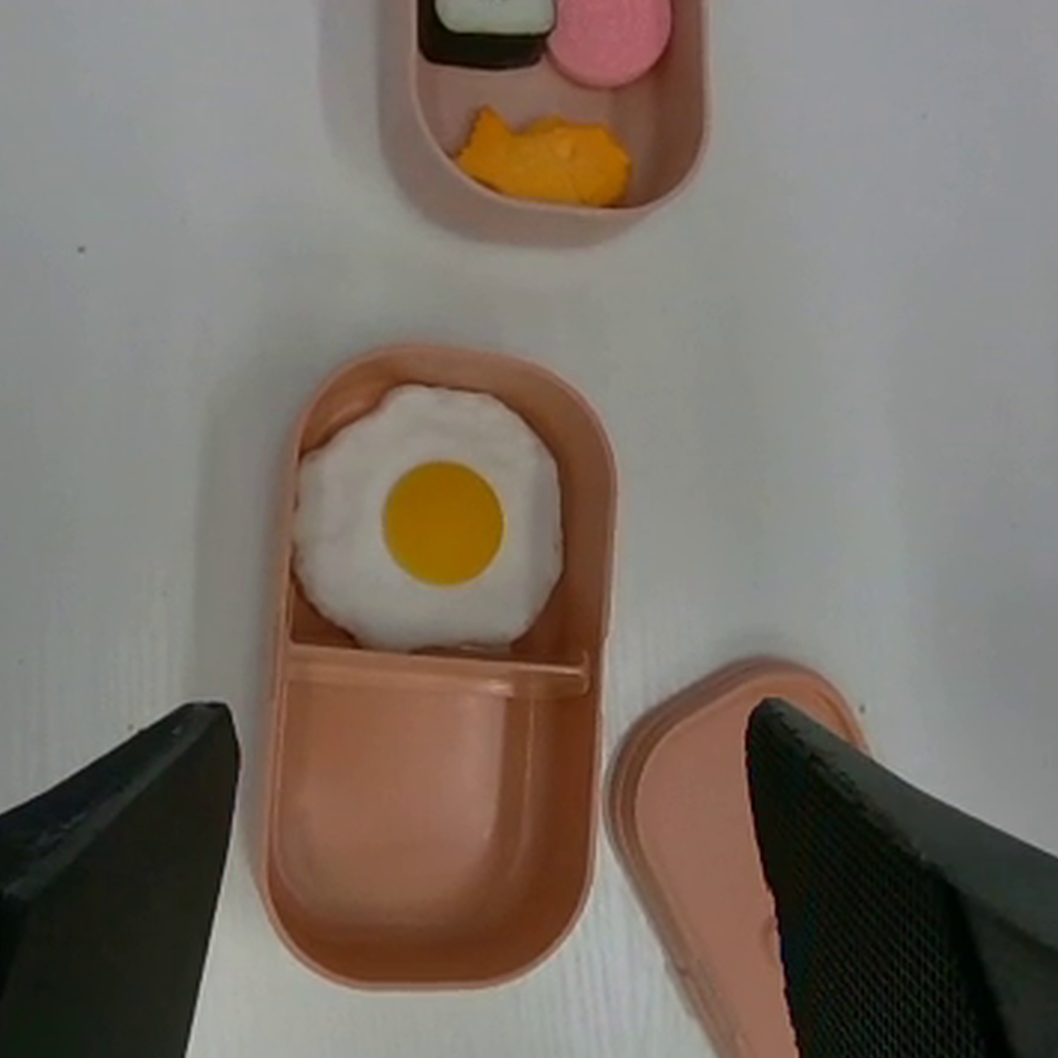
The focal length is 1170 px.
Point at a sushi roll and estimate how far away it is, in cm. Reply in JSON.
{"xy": [490, 10], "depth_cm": 37.1}
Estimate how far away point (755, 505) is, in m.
0.424
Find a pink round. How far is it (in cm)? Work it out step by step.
Location: (615, 4)
Edge pixels: (559, 14), (668, 31)
Apparent span = sqrt((668 - 559)^2 + (31 - 14)^2) = 110 px
Real span ≈ 3.7 cm
Depth = focal length * real span / apparent span = 1170 * 3.7 / 110 = 39.4 cm
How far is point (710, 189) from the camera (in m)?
0.424
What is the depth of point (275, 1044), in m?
0.366
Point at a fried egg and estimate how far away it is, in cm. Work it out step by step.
Location: (430, 531)
Edge pixels: (295, 525), (557, 509)
Apparent span = sqrt((557 - 295)^2 + (525 - 509)^2) = 262 px
Real span ≈ 8.5 cm
Depth = focal length * real span / apparent span = 1170 * 8.5 / 262 = 38.0 cm
